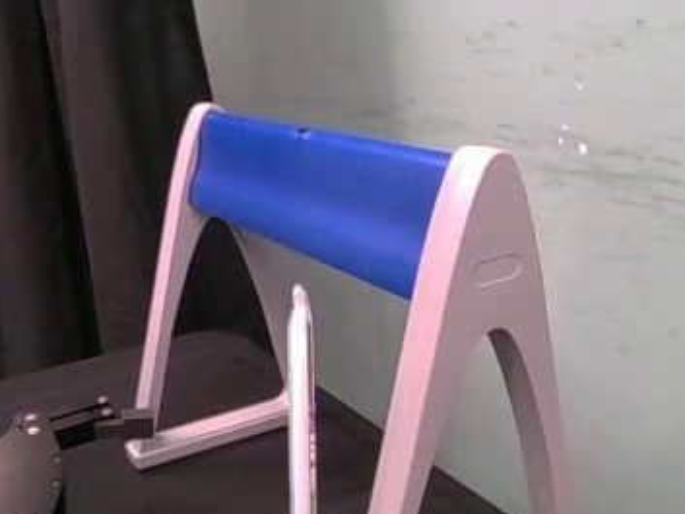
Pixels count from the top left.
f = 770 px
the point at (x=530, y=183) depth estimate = 0.816 meters.
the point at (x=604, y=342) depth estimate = 0.775 meters.
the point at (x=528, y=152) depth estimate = 0.813 meters.
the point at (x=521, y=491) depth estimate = 0.921 meters.
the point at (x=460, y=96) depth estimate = 0.881 meters.
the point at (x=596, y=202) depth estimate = 0.749 meters.
